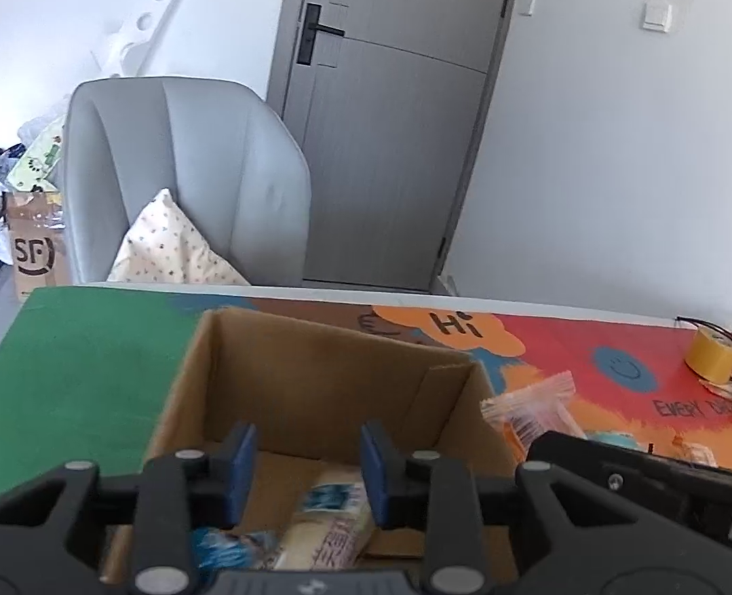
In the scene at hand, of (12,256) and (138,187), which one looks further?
(12,256)

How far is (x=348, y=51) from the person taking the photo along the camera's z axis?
170.8 cm

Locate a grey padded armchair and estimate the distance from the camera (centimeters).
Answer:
[188,179], 81.7 centimeters

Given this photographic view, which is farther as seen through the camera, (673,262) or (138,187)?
(673,262)

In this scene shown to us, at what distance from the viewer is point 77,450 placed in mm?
269

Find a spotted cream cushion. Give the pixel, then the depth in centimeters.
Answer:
[174, 254], 75.1 centimeters

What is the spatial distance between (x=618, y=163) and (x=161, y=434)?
1412 millimetres

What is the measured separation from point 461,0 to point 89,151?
5.367 feet

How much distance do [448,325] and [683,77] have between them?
1.052 m

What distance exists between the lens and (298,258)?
0.949m

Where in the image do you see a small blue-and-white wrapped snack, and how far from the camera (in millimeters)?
[225, 547], 206 millimeters

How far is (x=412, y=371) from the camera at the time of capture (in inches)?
11.14

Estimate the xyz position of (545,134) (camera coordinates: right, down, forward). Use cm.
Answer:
(62.0, -55.3, 159.2)

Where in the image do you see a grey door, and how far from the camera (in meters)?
[398, 85], 1.823 meters

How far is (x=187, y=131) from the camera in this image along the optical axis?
798 millimetres

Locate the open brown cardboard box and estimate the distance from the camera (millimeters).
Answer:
(317, 376), 281 millimeters

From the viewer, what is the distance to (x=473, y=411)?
268 millimetres

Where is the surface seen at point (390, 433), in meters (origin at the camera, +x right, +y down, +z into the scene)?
(0.016, 0.083, 0.301)

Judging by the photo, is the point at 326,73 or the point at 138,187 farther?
the point at 326,73

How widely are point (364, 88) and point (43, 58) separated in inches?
47.42

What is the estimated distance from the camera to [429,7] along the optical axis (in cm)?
169.2

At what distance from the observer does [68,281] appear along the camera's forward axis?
1495 mm
